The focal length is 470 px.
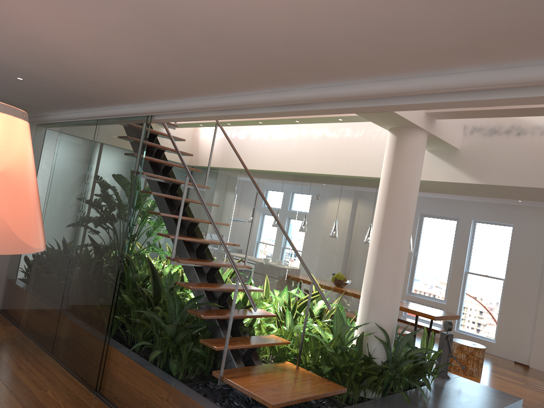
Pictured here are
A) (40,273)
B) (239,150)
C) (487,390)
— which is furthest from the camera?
(239,150)

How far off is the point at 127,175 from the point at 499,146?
3.24m

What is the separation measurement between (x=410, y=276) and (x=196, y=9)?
876cm

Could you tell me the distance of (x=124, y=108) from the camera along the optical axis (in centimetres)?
395

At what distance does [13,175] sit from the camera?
0.76m

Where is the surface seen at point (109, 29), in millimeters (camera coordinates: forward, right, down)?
(2192, -758, -812)

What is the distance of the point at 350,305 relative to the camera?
16.8ft

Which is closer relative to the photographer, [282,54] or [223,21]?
[223,21]

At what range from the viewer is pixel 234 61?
7.63 feet

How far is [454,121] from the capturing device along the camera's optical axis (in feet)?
14.0

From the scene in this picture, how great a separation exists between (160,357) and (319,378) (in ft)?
4.41

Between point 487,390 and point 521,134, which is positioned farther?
point 487,390

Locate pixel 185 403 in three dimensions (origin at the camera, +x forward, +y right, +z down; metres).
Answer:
(3.08, -0.56, 1.30)

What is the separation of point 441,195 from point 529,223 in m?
1.93

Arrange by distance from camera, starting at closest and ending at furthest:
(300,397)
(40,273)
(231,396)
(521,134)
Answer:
(300,397)
(231,396)
(521,134)
(40,273)

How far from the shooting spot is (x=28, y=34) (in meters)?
2.48

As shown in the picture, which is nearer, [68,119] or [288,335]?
[288,335]

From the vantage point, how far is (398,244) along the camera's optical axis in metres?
3.85

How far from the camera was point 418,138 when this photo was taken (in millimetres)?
3898

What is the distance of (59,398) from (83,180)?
195cm

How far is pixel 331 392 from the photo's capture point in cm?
322

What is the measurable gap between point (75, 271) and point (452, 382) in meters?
3.76

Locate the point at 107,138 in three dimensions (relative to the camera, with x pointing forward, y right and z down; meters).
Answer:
(4.30, -1.50, -0.60)
